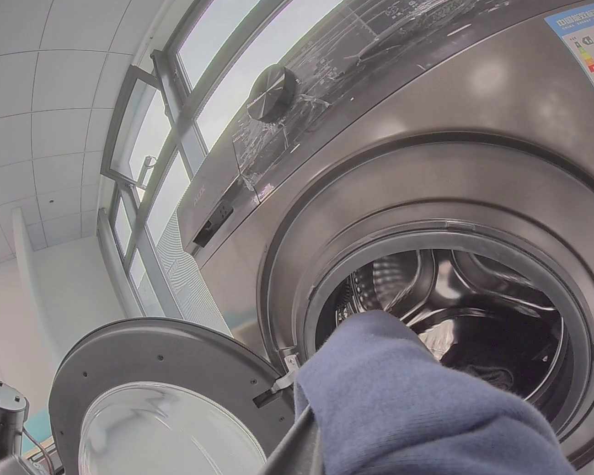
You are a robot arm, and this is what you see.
I want to know how far the cloth at <428, 435> is from the camera. 1.7 inches, roughly.
Do you think the drum at <485, 306> or the surface at <134, 266> is closer to the camera? That's the drum at <485, 306>.
camera to the surface at <536, 296> longer than camera to the surface at <525, 270>? Return a boolean. True
For this image, determine the depth of the surface at <537, 383>. I'd say 6.5 inches.
Determine the distance from the cloth at <428, 435> to the surface at <536, 296>. I get 19.1 inches.
